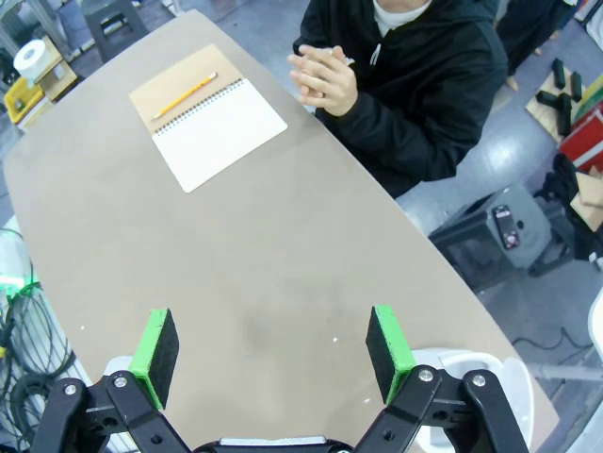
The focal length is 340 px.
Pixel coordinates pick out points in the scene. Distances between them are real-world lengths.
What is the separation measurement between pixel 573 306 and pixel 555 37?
7.090 ft

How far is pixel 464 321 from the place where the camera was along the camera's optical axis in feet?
1.64

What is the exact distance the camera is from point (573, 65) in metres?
1.82

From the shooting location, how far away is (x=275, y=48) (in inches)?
67.15

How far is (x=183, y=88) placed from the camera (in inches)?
23.75

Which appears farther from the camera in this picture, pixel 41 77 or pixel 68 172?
pixel 41 77

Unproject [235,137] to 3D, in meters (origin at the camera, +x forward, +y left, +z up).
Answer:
(0.574, 0.118, 0.169)

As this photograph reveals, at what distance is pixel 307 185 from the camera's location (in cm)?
55.3

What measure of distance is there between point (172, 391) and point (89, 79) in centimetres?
67.9

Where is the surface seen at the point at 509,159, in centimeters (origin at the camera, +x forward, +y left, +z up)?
(157.4, -110.7, 39.9)

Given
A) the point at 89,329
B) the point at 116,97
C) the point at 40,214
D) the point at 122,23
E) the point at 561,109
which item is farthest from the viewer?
the point at 122,23

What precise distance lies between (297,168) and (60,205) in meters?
0.46

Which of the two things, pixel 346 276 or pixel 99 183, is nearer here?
pixel 346 276

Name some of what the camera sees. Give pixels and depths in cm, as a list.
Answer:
- white bin [462,360]: 36.0 cm

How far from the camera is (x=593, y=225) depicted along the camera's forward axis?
3.174ft

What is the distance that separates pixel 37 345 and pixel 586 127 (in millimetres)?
2430

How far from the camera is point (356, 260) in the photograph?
52.3 cm

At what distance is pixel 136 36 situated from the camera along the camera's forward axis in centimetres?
172.4
